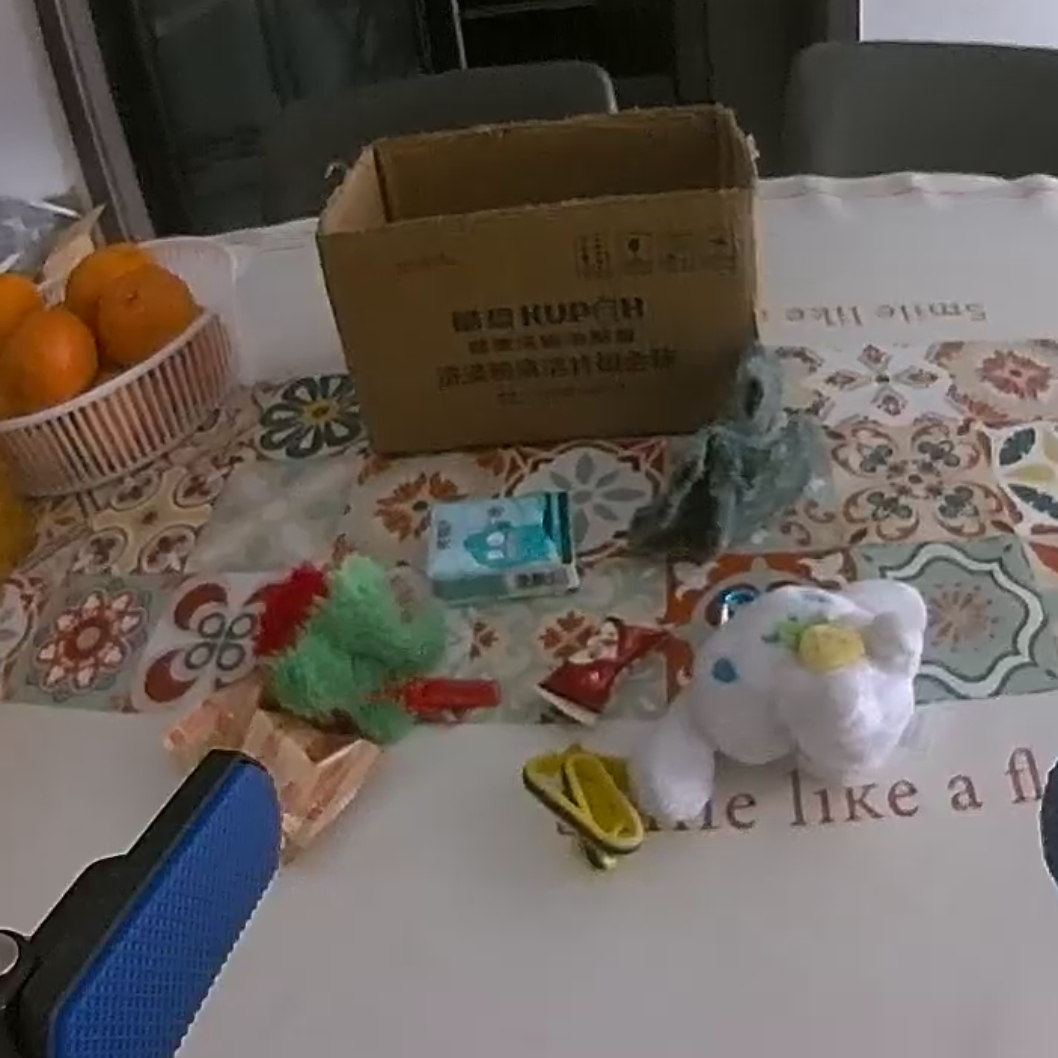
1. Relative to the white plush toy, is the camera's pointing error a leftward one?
Yes
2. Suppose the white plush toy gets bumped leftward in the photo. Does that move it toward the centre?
Yes
